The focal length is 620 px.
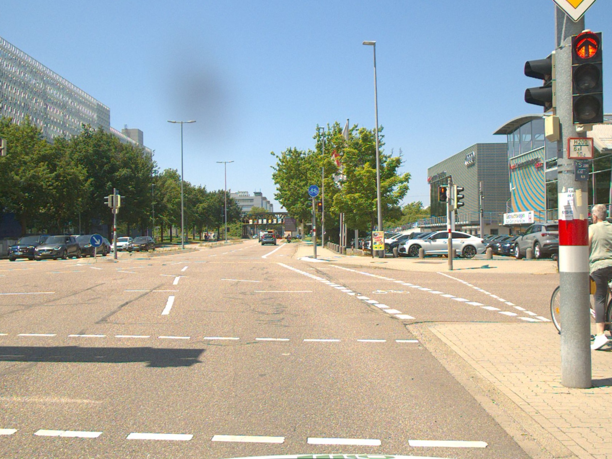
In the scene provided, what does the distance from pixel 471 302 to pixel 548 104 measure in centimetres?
673

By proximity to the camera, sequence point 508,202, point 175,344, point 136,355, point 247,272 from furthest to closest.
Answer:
point 508,202 → point 247,272 → point 175,344 → point 136,355

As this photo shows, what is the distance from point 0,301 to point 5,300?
100mm

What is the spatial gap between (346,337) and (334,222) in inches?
1883

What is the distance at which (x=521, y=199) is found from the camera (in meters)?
60.3

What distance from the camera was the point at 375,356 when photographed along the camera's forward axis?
289 inches

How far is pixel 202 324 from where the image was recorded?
9845mm

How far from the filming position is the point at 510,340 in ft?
26.9

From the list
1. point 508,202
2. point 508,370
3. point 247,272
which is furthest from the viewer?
point 508,202

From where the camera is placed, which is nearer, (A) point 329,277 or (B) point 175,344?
(B) point 175,344

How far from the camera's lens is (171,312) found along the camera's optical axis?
11101mm

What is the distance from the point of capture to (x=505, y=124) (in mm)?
62282

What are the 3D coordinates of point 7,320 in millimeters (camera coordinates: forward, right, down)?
(10175, -4894, 1422)

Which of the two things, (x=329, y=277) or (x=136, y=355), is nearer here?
(x=136, y=355)

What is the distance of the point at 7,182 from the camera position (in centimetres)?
5344

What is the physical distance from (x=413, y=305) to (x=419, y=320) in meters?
2.05

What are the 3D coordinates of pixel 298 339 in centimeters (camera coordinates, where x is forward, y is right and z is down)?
(855, -10, 145)

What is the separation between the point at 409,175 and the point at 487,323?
76.9 ft

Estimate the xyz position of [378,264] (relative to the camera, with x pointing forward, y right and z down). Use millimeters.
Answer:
(25199, 2946, 1365)

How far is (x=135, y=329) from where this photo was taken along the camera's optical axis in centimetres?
921

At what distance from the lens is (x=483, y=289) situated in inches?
589

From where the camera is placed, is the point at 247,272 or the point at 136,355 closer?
the point at 136,355

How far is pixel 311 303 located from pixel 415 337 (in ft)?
13.0
